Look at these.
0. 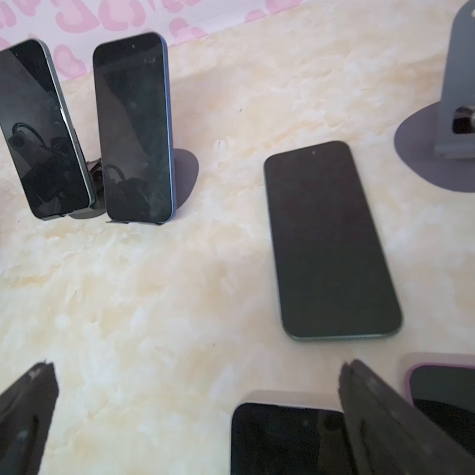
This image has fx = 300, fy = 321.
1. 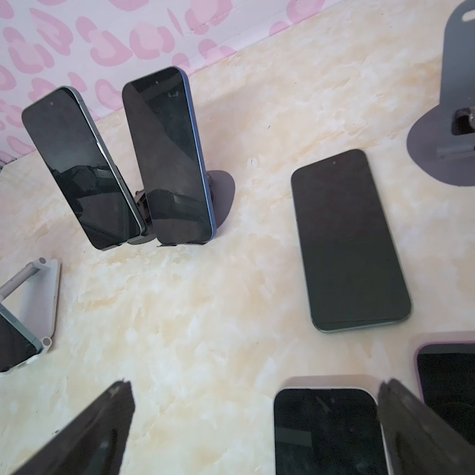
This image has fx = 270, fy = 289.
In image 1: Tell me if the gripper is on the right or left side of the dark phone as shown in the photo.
left
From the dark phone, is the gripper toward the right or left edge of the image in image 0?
left
